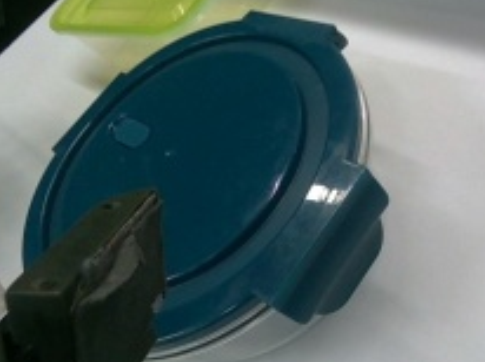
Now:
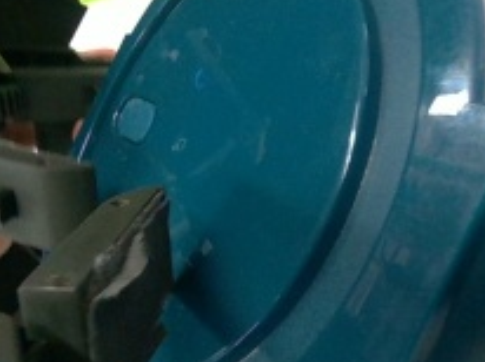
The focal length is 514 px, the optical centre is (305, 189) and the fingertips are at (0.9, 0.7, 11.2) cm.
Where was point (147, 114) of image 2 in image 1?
[142, 131]
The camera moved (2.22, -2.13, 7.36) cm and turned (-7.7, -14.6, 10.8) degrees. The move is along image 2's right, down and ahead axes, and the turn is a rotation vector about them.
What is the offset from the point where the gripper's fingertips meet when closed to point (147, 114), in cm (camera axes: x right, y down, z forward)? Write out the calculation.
In image 1: (142, 131)
Lens distortion: small
Without the rotation = (142, 131) rotated by (7.7, 14.6, -10.8) degrees = (262, 83)
Disparity in x = 262 - 147 = 115 px
Pixels from centre = 262 - 305 = -43 px
Depth = (focal length × move right - pixels from centre × move ahead) / disparity = (514 × 2.22 - (-43) × 7.36) / 115 = (1141.08 - (-316.48)) / 115 = 1457.56 / 115 = 12.7 cm
Right of the camera = (x - centre x) × depth / focal length = (147 - 305) × 12.7 / 514 = -3.9 cm
Down from the camera = (y - centre y) × depth / focal length = (114 - 189) × 12.7 / 514 = -1.9 cm
Offset = (right, down, depth) - fingertips = (-3.9, -1.9, 12.7) - (0.9, 0.7, 11.2) = (-4.8, -2.6, 1.5) cm
Between the fingers? no
